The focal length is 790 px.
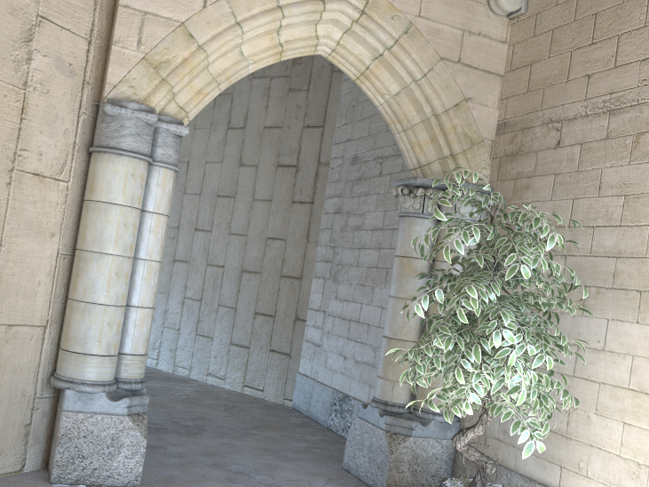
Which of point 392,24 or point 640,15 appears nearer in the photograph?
point 640,15

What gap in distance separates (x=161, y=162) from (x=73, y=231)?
53 cm

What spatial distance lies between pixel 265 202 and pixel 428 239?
420cm

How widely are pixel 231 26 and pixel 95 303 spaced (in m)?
1.49

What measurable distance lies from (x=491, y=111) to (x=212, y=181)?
3876 millimetres

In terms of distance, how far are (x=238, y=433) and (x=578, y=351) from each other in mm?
2568

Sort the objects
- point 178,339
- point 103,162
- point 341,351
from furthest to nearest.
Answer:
point 178,339, point 341,351, point 103,162

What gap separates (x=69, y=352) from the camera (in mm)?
3590

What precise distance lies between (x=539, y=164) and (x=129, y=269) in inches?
83.0

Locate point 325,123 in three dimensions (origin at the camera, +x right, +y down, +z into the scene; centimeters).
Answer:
(1, -105, 690)

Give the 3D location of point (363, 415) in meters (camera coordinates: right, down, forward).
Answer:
(0.23, 0.99, 4.52)

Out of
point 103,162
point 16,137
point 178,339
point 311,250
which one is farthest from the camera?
point 178,339

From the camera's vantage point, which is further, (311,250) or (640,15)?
(311,250)

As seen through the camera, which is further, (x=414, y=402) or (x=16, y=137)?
(x=16, y=137)

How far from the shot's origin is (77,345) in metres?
3.58

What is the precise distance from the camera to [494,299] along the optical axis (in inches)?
117

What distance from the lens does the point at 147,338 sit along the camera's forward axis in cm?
389

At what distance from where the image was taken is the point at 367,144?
6119 millimetres

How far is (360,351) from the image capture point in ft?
18.5

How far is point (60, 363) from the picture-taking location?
3616 mm

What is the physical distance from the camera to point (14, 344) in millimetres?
3523

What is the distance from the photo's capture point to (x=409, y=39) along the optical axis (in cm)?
425

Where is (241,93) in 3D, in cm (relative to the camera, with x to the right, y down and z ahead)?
(-80, -145, 764)
